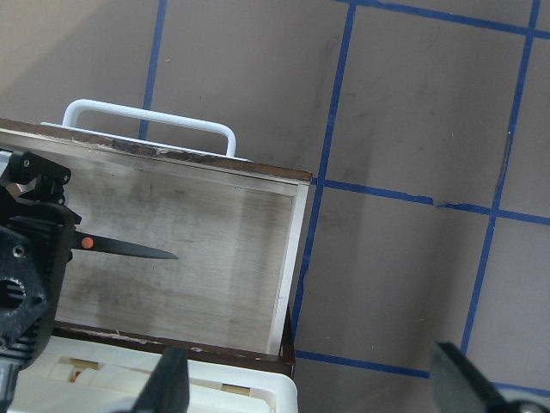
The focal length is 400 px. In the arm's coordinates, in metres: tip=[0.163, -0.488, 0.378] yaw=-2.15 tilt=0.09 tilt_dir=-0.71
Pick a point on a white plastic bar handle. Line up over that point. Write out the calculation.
White plastic bar handle: at (81, 105)
Going straight down, the gripper lands at: (289, 265)
Offset right in the picture ≈ -0.194 m
Offset up in the picture ≈ 0.155 m
Picture right, in the arm's axes = (cos(yaw), sin(yaw)) = (cos(-2.15), sin(-2.15)) = (-0.547, -0.837)
Picture up, in the arm's axes = (-sin(yaw), cos(yaw)) = (0.837, -0.547)
Move = offset right × picture right + offset up × picture up = -0.194 × (-0.547, -0.837) + 0.155 × (0.837, -0.547) = (0.236, 0.078) m
Goal = tip + move = (0.163, -0.488) + (0.236, 0.078) = (0.399, -0.410) m
Length of the move = √(0.236² + 0.078²) = 0.249 m
Lined up already (within 0.02 m)? 0.249 ≥ 0.02, so no
